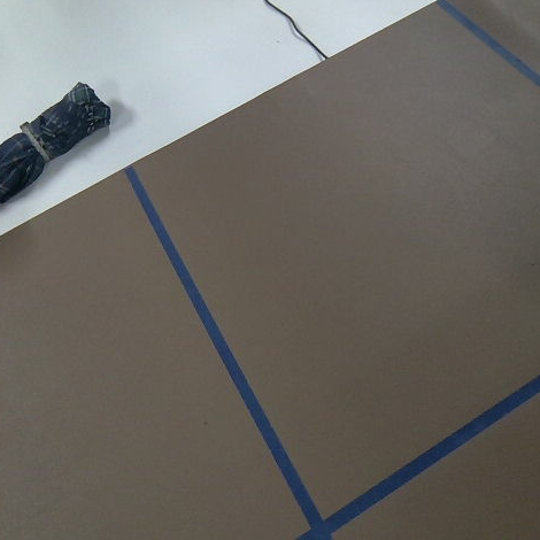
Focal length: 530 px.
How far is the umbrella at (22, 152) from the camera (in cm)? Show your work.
Real span: about 5.7 cm
Edges: (11, 138), (39, 174)
Span in pixels = sqrt((39 - 11)^2 + (174 - 138)^2) = 46 px
Distance = focal length * real span / span in pixels = 530 * 5.7 / 46 = 65.7 cm
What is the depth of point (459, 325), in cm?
43.3
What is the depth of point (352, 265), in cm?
47.3
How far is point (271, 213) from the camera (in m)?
0.512
